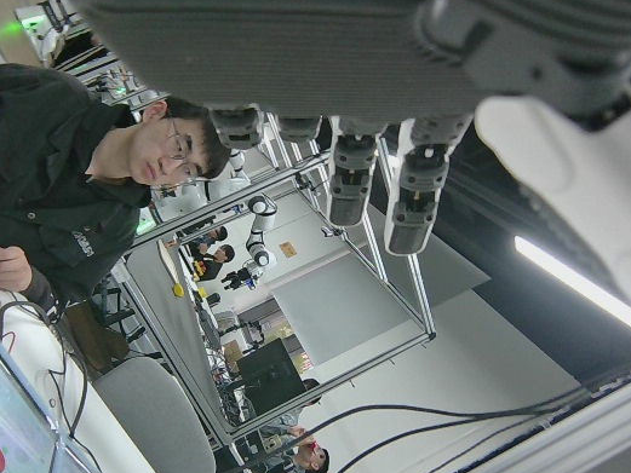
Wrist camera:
Q1. distance camera the dark jacket seen at (47, 195)
[A] 3115 millimeters [B] 1215 millimeters [C] 4988 millimeters [D] 1945 millimeters
A1. [B]

Q2. distance camera pixel (55, 136)
[A] 4366 millimeters [B] 2286 millimeters [C] 627 millimeters [D] 1197 millimeters
A2. [D]

Q3. distance camera pixel (5, 258)
[A] 958 millimeters [B] 463 millimeters
A3. [A]

Q4. distance camera pixel (38, 154)
[A] 722 millimeters [B] 1939 millimeters [C] 441 millimeters [D] 1183 millimeters
A4. [D]

Q5. distance camera pixel (113, 252)
[A] 334 millimeters [B] 167 millimeters [C] 1345 millimeters [D] 671 millimeters
A5. [C]

